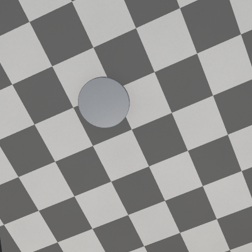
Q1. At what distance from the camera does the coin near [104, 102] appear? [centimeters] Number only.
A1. 13.4

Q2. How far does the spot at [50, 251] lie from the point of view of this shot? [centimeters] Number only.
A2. 15.8

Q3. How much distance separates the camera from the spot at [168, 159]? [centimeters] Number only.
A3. 14.1

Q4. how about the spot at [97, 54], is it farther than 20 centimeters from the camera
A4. nope

